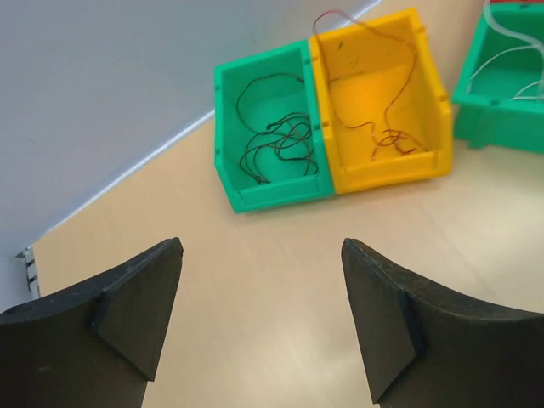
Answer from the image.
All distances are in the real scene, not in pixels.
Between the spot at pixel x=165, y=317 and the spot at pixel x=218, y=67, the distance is 35.9 cm.
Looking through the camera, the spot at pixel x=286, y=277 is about 38.0 cm away.
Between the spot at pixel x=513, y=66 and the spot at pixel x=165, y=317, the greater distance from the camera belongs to the spot at pixel x=513, y=66.
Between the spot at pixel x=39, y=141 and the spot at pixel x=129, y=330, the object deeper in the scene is the spot at pixel x=39, y=141.
